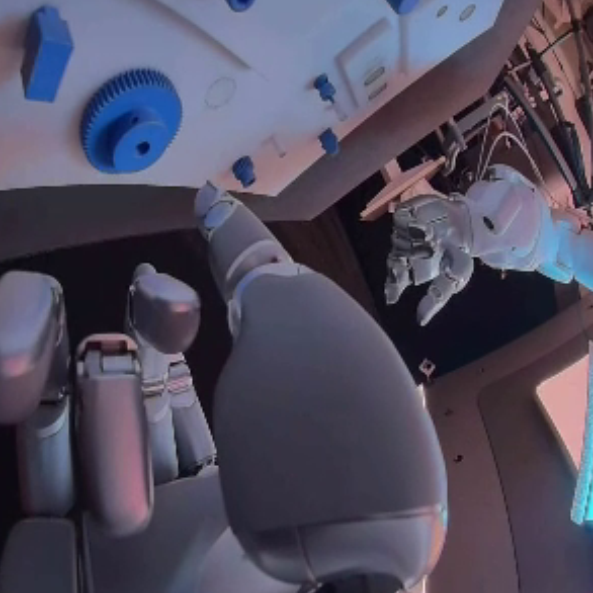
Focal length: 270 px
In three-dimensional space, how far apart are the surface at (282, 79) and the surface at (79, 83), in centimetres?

14.5 centimetres

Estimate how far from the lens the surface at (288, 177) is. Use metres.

0.393 metres

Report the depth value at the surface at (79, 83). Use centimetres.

8.4 centimetres

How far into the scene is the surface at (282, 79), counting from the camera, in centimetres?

18.8 centimetres

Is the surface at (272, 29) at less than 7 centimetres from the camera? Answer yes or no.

no

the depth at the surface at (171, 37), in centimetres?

10.0 centimetres

